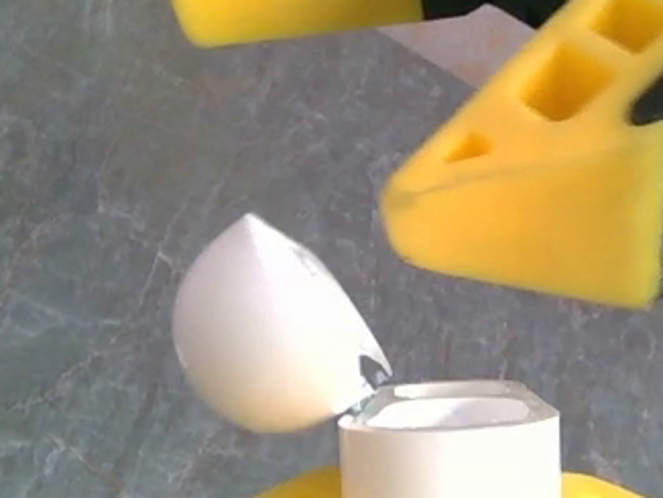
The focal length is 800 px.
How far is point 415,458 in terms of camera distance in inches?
2.66

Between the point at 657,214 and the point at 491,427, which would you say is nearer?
the point at 491,427

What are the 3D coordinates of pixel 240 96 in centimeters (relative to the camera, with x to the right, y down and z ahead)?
(-6.3, -10.9, 58.2)

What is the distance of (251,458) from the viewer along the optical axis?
0.384 meters

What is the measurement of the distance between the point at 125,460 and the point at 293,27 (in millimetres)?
250

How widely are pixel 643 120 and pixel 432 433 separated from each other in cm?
4.6

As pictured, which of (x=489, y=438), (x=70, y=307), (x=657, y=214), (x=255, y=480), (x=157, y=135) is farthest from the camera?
(x=157, y=135)

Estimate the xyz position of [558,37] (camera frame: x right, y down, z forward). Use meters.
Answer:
(0.030, -0.028, 0.101)

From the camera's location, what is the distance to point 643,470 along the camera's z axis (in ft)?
1.469

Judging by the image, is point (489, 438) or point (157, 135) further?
point (157, 135)

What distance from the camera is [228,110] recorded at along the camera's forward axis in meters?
0.566

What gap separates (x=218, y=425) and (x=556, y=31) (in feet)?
1.053

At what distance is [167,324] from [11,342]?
0.234ft

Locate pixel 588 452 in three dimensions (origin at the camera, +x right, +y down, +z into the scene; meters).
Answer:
(0.147, 0.117, 0.446)

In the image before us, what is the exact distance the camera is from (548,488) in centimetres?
7.0

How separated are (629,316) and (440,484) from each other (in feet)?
1.709

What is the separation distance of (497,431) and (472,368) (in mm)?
406

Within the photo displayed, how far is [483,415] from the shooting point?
7.6cm

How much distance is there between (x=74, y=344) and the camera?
0.400 meters

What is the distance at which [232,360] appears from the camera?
7.4cm

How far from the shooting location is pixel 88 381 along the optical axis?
0.388m

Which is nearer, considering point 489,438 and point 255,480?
point 489,438

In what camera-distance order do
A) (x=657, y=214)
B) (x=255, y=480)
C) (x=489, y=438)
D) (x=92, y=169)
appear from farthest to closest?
(x=92, y=169), (x=255, y=480), (x=657, y=214), (x=489, y=438)
